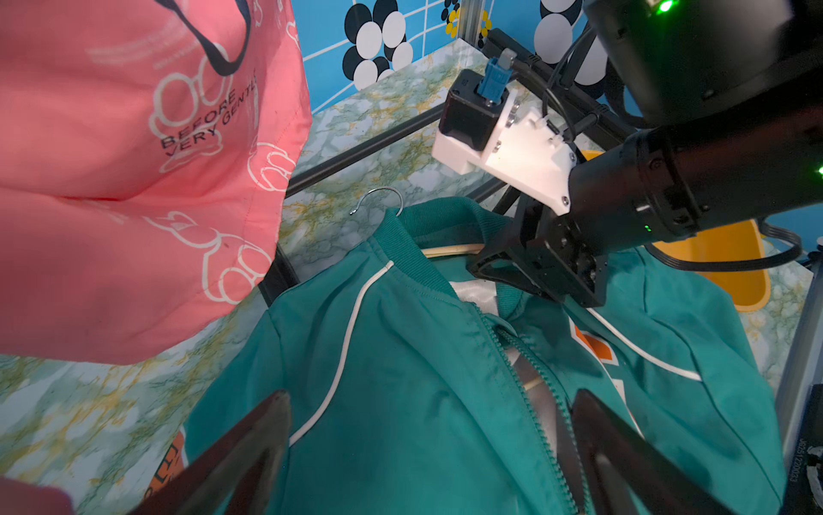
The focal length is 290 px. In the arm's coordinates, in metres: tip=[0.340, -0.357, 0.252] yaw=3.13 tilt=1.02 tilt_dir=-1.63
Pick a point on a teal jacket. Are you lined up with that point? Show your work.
Teal jacket: at (427, 438)
Where the gripper would land if it went straight down: (414, 415)
Gap right in the image ≈ 0.007 m
Gap up in the image ≈ -0.011 m
Image right, in the arm's axes = (cos(yaw), sin(yaw)) = (cos(3.13), sin(3.13)) = (-1.000, 0.012)
Image up, in the arm's axes = (-sin(yaw), cos(yaw)) = (-0.012, -1.000)
Move = gap right × image right + gap up × image up = 0.007 × (-1.000, 0.012) + (-0.011) × (-0.012, -1.000) = (-0.007, 0.011) m
Target = tip + move = (0.340, -0.357) + (-0.007, 0.011) = (0.333, -0.346) m
Length of the move = √((-0.007)² + 0.011²) = 0.013 m
Lined up (within 0.02 m)? 0.013 < 0.02, so yes
